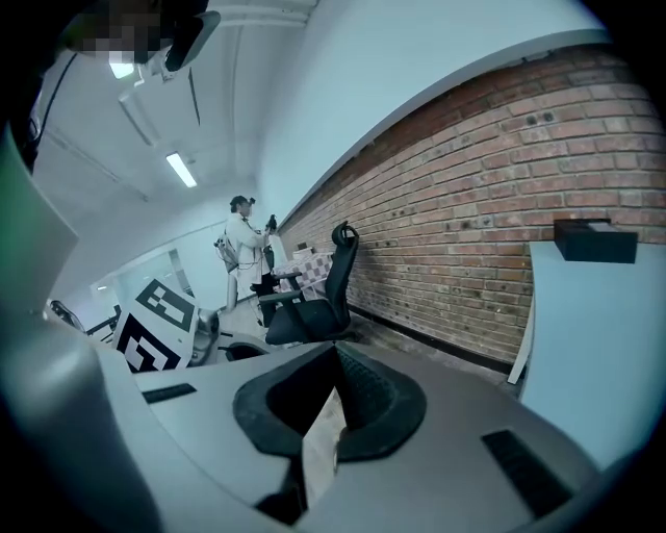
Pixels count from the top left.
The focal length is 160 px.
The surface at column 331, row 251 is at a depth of 1.78 meters.
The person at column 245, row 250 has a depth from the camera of 1.45 meters.
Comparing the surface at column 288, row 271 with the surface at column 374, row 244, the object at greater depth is the surface at column 288, row 271.
